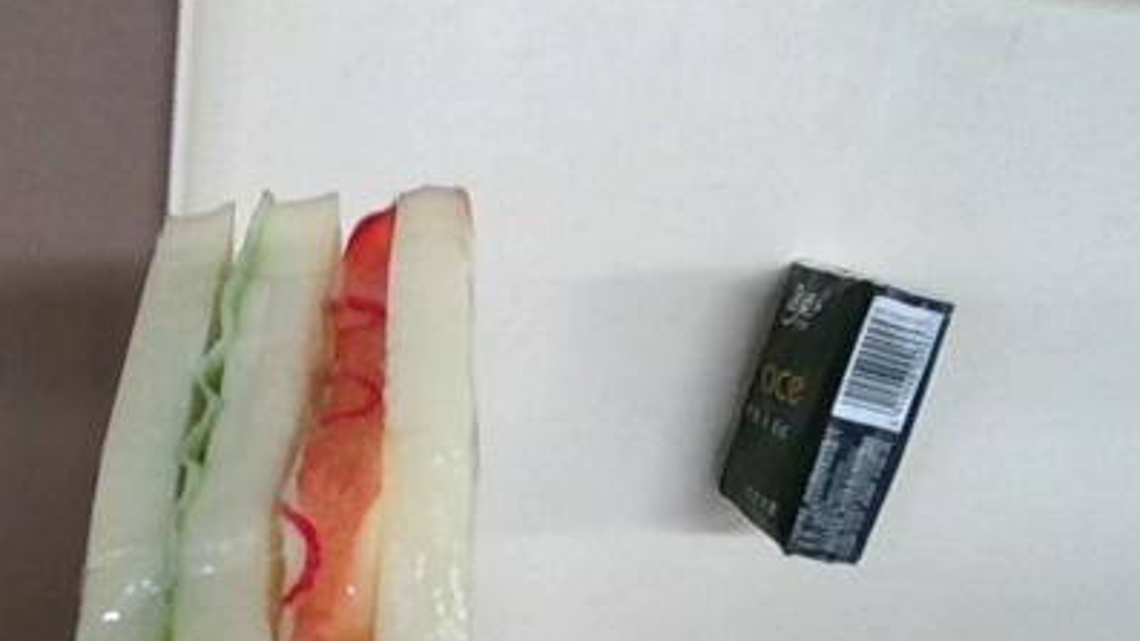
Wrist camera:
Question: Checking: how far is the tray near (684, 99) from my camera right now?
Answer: It's about 31.2 cm away.

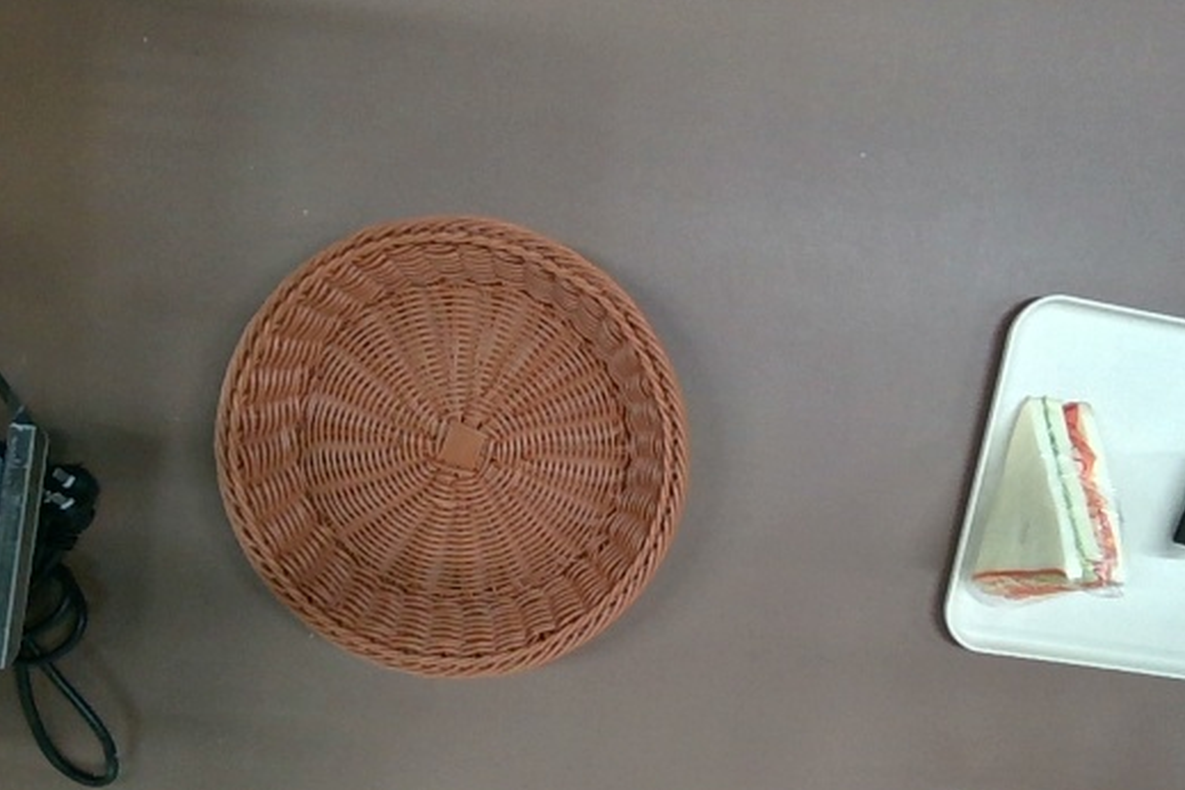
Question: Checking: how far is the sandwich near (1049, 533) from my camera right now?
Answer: It's about 57.2 cm away.

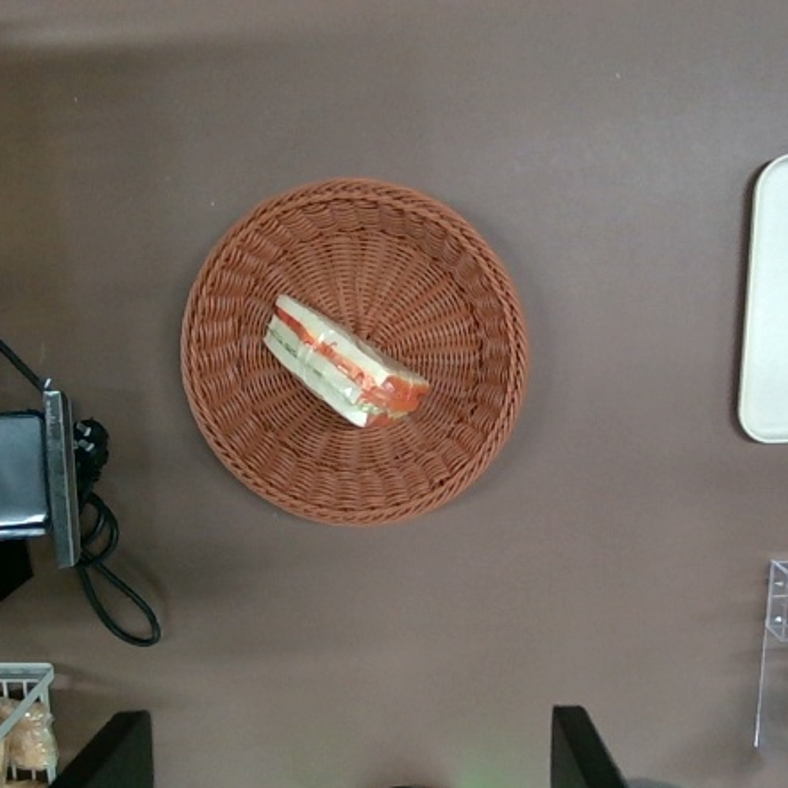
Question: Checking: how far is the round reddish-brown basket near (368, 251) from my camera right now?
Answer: It's about 60.4 cm away.

